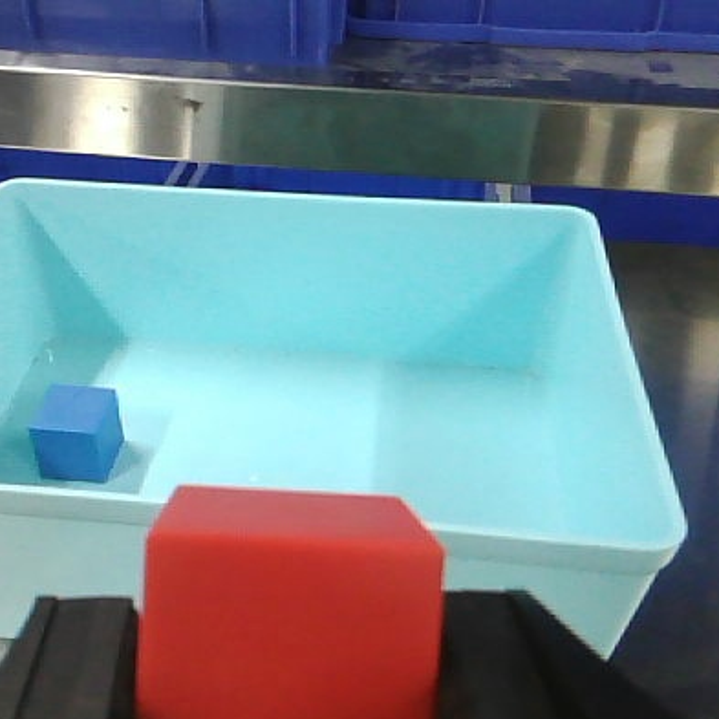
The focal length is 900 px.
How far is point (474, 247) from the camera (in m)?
0.484
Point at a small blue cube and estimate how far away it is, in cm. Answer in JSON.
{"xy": [74, 434], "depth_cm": 43.4}
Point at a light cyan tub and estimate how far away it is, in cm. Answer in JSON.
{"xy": [315, 430], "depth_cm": 48.3}
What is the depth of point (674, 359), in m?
0.540
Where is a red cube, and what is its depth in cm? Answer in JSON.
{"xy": [295, 668], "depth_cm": 10.0}
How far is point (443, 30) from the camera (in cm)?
71.8
